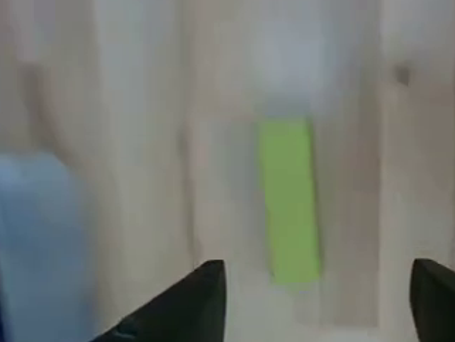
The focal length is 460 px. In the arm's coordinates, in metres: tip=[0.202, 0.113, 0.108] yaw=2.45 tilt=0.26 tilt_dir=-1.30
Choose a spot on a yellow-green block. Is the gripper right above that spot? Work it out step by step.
Yellow-green block: at (288, 200)
Where the gripper would land: (361, 192)
Error right in the picture ≈ -0.033 m
Error up in the picture ≈ -0.003 m
Picture right, in the arm's axes = (cos(yaw), sin(yaw)) = (cos(2.45), sin(2.45)) = (-0.770, 0.638)
Picture up, in the arm's axes = (-sin(yaw), cos(yaw)) = (-0.638, -0.770)
Move = error right · picture right + error up · picture up = -0.033 · (-0.770, 0.638) + (-0.003) · (-0.638, -0.770) = (0.027, -0.019) m
Goal = tip + move = (0.202, 0.113) + (0.027, -0.019) = (0.229, 0.094) m
Length of the move = √(0.027² + (-0.019)²) = 0.033 m
Lined up (within 0.02 m)? 0.033 ≥ 0.02, so no
